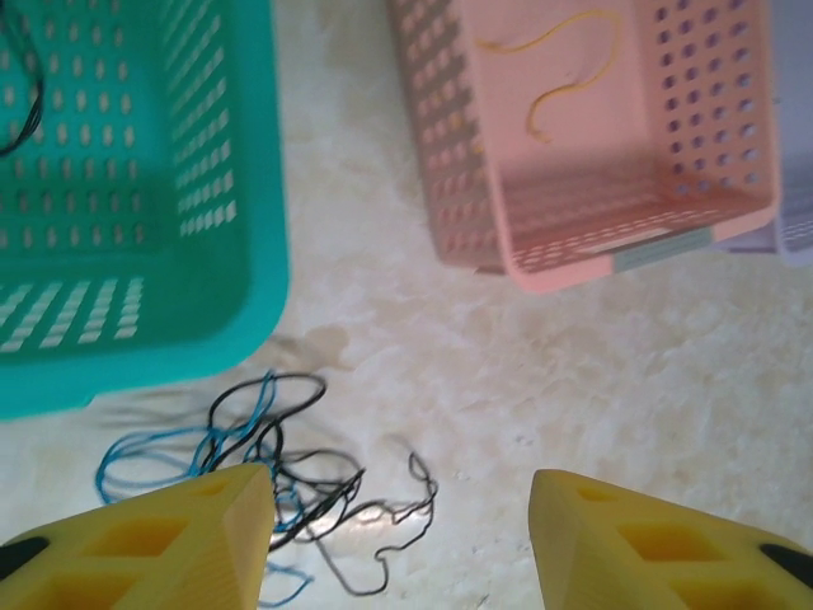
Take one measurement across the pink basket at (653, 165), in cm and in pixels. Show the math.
Actual span ≈ 21.8 cm
Edge pixels: (418, 146), (775, 146)
Span in pixels = 775 - 418 = 357 px
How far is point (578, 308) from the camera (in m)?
0.35
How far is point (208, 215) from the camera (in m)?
0.19
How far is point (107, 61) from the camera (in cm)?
22.6
